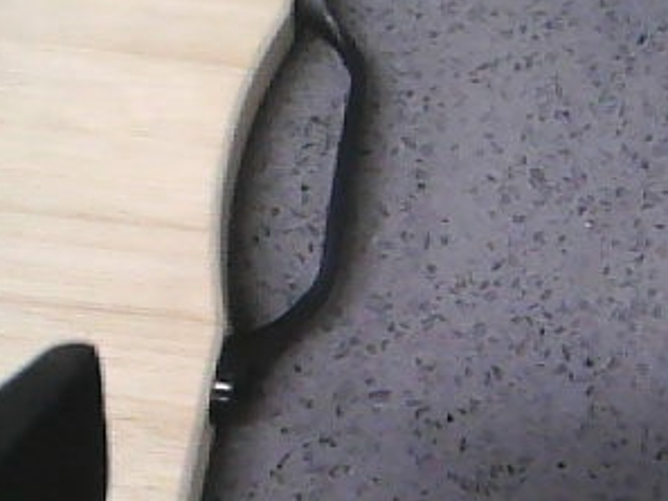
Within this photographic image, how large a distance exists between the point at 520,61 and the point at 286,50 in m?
0.06

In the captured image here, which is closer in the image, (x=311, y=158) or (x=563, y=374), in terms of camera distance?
(x=563, y=374)

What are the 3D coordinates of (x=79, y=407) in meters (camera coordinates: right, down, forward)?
(-0.023, 0.014, 0.106)

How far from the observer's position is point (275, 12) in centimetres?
26.2

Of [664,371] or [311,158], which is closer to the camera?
[664,371]

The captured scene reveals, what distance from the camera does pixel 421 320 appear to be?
251mm

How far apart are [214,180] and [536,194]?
7.6 centimetres

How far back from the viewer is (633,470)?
237mm

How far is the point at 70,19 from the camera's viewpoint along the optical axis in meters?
0.26

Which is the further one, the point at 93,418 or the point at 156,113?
the point at 156,113

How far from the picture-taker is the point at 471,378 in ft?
0.81

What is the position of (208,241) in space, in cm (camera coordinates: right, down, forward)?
(-2.7, -0.2, 24.2)

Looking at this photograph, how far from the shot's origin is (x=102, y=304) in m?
0.24

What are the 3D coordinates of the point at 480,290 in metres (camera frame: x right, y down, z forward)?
(0.033, 0.009, 0.253)

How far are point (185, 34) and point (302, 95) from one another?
0.03 meters

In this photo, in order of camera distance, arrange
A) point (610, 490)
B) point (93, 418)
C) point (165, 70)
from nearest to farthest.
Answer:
point (93, 418)
point (610, 490)
point (165, 70)

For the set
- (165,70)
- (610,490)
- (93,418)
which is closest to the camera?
(93,418)

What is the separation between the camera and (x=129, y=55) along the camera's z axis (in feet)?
0.85

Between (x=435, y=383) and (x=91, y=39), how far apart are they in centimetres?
11.2

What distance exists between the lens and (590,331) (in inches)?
9.79

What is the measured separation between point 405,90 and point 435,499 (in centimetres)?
9.8

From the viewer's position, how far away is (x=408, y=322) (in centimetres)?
25.1

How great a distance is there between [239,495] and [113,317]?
0.147ft
